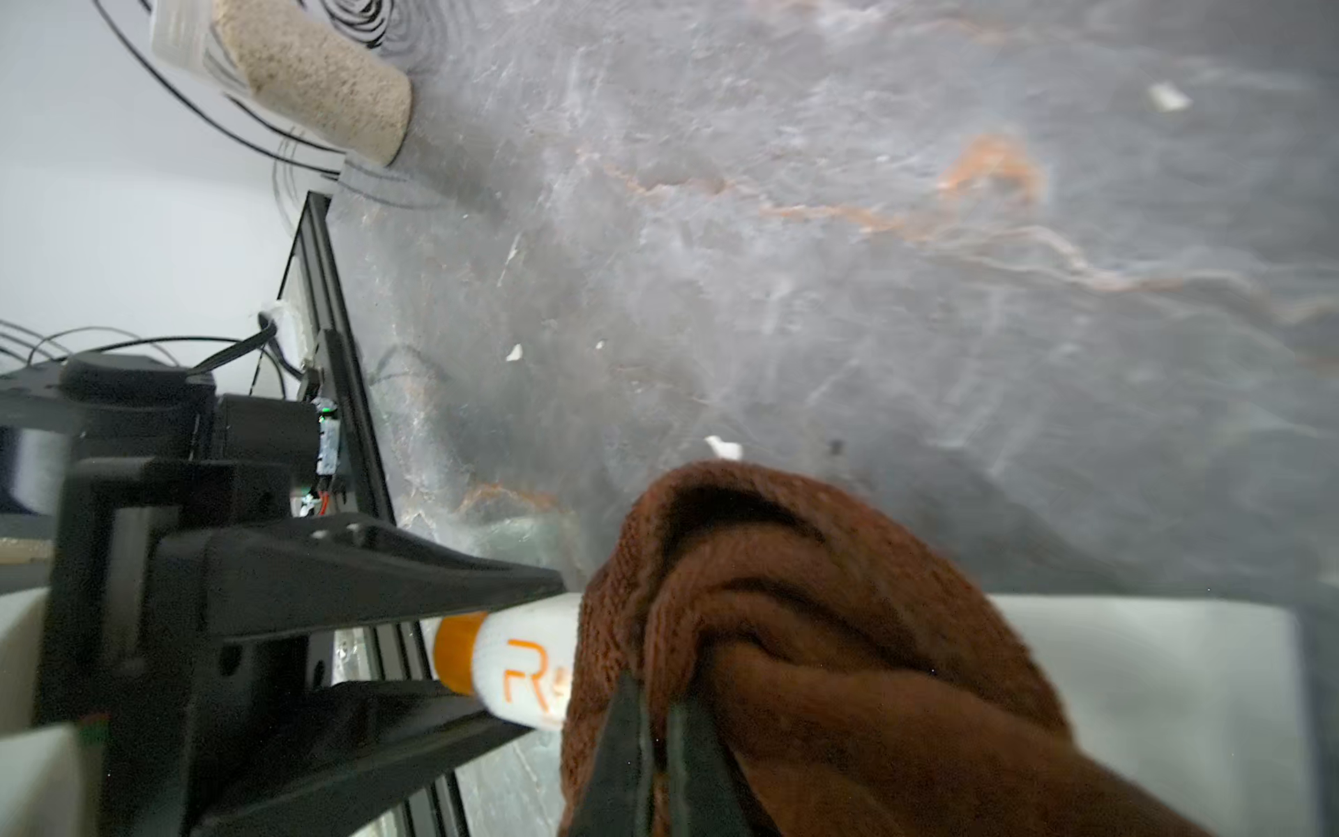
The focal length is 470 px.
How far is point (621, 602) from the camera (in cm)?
9.0
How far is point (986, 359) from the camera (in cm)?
9.4
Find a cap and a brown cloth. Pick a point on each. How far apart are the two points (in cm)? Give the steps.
Cap: at (453, 646), depth ~ 12.3 cm
Brown cloth: at (848, 722), depth ~ 7.0 cm
Gap across the image ~ 8.3 cm
Depth gap = 12.3 - 7.0 = 5.3 cm
Total distance = sqrt(gap across the image**2 + depth gap**2) = sqrt(8.3**2 + 5.3**2) = 9.8 cm
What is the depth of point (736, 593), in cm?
8.3
